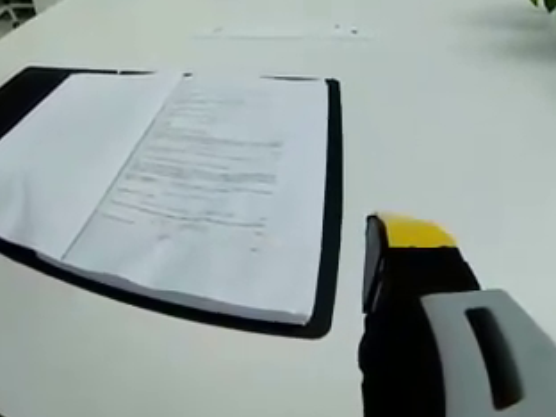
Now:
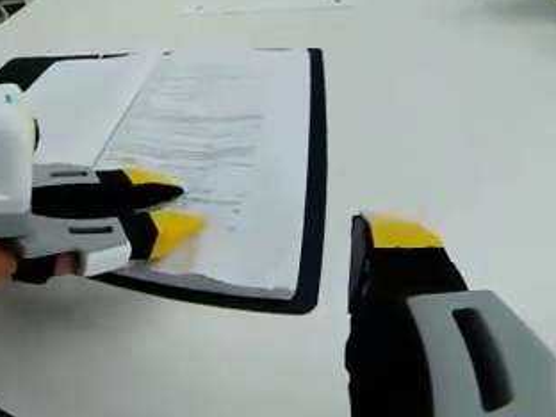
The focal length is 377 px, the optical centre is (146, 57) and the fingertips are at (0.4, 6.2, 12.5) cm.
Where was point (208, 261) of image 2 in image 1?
[227, 284]
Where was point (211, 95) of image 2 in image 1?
[232, 119]
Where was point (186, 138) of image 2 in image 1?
[206, 160]
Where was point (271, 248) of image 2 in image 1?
[288, 273]
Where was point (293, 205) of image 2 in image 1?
[310, 233]
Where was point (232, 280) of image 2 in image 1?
[249, 303]
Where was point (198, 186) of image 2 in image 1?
[220, 209]
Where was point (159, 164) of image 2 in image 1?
[179, 185]
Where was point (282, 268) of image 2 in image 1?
[298, 293]
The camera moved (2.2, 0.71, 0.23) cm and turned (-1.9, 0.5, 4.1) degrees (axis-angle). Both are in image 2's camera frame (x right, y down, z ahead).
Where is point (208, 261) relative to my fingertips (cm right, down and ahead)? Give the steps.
Match in image 1: (227, 284)
Lens distortion: too large to triangulate
Depth by eye ≈ 21.4 cm
Right of the camera ≈ 4.0 cm
Down from the camera ≈ 13.1 cm
From the fingertips = (right, down, depth) - fingertips = (4.0, 13.1, 21.4) - (0.4, 6.2, 12.5) = (3.6, 6.9, 8.9) cm
Would the fingertips close on that exact spot? no
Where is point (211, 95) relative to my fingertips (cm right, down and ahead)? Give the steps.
Match in image 1: (232, 119)
Lens distortion: small
Without the rotation = (232, 119) rotated by (1.9, -0.5, -4.1) degrees = (232, 100)
Parallax in x = 232 - 211 = 21 px
Pixels from centre = 232 - 146 = 86 px
Depth = (focal length × move right - pixels from centre × move ahead) / parallax = (377 × 2.2 - 86 × 0.23) / 21 = (829.4 - 19.78) / 21 = 809.62 / 21 = 38.6 cm
Right of the camera = (x - centre x) × depth / focal length = (211 - 146) × 38.6 / 377 = 6.7 cm
Down from the camera = (y - centre y) × depth / focal length = (95 - 57) × 38.6 / 377 = 3.9 cm
From the fingertips = (right, down, depth) - fingertips = (6.7, 3.9, 38.6) - (0.4, 6.2, 12.5) = (6.3, -2.3, 26.1) cm
Would the fingertips close on that exact spot? no
